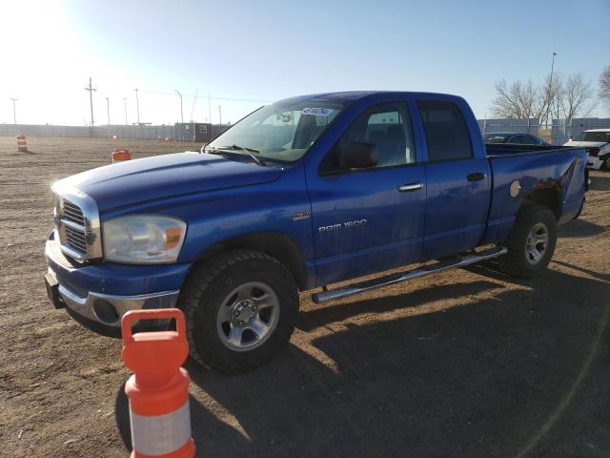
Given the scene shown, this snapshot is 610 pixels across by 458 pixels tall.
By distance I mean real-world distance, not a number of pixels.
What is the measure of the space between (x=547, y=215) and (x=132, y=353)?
17.3 feet

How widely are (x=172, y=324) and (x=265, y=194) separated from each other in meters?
1.09

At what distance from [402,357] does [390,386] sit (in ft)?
1.50

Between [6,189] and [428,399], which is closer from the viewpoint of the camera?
[428,399]

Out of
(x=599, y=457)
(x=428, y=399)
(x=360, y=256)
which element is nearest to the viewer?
(x=599, y=457)

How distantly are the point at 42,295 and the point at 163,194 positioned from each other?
262cm

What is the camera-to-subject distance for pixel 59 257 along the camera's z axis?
3.45 meters

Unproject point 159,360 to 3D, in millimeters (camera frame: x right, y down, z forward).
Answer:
(-491, 443, 1625)

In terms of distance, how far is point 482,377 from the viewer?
3.44m

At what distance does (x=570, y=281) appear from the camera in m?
5.55

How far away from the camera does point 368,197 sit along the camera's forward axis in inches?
153

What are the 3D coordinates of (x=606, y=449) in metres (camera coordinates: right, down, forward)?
(1.68, 1.23, 2.67)

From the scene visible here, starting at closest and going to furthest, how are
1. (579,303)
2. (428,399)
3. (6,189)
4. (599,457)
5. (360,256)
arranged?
(599,457)
(428,399)
(360,256)
(579,303)
(6,189)

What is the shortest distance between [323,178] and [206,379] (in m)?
1.70

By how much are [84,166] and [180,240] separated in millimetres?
17666

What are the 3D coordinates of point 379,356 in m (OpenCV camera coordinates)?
(0.58, 0.99, 3.74)

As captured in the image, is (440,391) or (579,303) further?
(579,303)

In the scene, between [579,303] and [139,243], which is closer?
[139,243]

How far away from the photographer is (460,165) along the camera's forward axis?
15.2 ft

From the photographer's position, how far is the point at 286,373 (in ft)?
11.4

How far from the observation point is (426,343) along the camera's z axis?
3.96 meters

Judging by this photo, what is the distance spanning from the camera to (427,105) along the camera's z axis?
15.0 ft

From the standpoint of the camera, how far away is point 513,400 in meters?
3.15
